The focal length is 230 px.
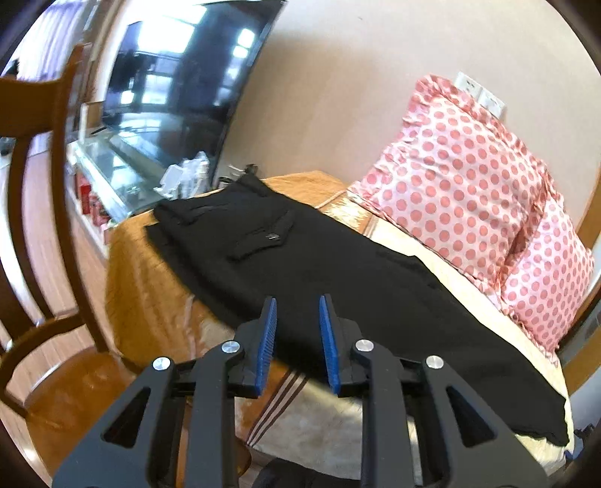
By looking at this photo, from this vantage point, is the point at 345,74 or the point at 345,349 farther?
the point at 345,74

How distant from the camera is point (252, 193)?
0.299 m

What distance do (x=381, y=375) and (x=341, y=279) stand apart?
166 mm

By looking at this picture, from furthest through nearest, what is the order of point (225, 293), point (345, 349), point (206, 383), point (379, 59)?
point (379, 59), point (225, 293), point (345, 349), point (206, 383)

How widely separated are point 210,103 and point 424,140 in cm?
61.7

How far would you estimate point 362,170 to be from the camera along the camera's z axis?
2.115ft

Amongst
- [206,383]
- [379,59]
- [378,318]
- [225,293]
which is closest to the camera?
[206,383]

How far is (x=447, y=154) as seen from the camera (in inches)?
17.71

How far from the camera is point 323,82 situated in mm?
590

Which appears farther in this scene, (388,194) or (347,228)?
(388,194)

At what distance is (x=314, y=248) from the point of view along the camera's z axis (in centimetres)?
25.2

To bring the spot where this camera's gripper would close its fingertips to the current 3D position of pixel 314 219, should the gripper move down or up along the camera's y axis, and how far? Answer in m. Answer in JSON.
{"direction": "up", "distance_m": 0.067}

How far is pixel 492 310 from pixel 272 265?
521mm

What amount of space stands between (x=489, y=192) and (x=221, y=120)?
2.504 ft

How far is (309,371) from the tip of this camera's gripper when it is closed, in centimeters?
5.5

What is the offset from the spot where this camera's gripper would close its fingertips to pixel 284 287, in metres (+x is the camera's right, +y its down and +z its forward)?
(-0.012, 0.000, 0.052)

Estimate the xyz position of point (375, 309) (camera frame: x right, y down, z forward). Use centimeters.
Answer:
(7.1, 6.2, 20.7)

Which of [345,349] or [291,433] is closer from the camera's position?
[345,349]

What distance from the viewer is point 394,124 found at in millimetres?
559

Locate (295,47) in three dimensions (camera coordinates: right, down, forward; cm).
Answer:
(-1.6, -65.6, 56.7)

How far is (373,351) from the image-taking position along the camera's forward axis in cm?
7.3

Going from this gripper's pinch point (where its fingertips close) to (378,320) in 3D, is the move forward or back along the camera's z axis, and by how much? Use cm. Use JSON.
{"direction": "forward", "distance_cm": 6.7}

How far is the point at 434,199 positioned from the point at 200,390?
55.8 cm

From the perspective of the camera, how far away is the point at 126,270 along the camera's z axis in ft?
0.667

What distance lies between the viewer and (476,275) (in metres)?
0.453

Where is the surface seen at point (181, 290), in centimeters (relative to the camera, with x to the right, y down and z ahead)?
(-9.4, 3.7, 16.5)

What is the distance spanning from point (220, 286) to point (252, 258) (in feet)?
0.148
